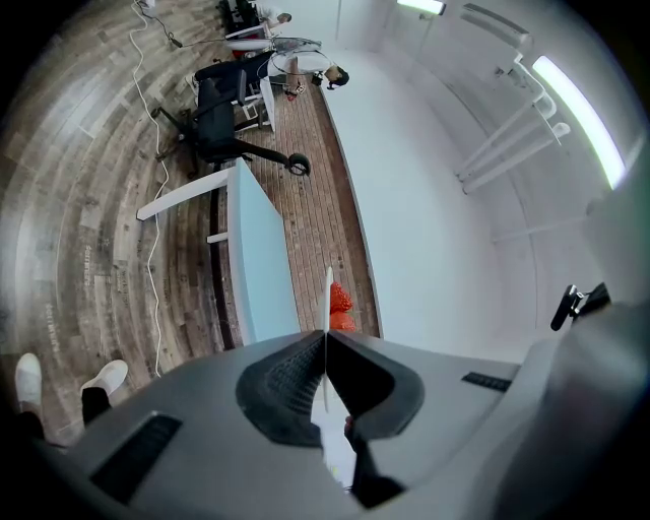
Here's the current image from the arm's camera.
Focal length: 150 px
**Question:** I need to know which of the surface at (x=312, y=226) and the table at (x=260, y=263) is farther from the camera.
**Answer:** It's the surface at (x=312, y=226).

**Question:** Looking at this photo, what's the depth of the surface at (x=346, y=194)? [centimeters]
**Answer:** I'd say 131 centimeters.

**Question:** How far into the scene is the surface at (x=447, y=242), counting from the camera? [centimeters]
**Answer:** The surface at (x=447, y=242) sits about 114 centimeters away.

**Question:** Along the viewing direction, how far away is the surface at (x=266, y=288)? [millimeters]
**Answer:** About 618 millimeters.

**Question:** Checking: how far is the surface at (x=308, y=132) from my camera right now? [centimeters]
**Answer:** The surface at (x=308, y=132) sits about 140 centimeters away.

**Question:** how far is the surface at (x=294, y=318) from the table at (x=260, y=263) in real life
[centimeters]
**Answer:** ~57 centimeters

